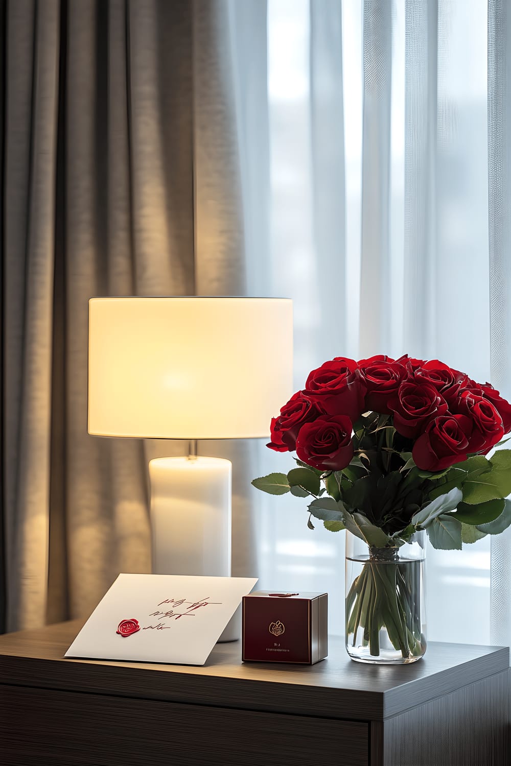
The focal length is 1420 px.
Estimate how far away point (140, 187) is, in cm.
217.8
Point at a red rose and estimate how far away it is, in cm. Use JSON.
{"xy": [336, 388], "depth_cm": 165.9}
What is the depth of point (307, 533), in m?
2.113
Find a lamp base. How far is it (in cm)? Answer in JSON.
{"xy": [192, 521], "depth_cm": 190.5}
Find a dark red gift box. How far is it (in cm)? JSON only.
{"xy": [285, 627], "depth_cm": 172.9}
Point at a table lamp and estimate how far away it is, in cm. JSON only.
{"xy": [189, 403], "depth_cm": 183.9}
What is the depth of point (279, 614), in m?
1.729
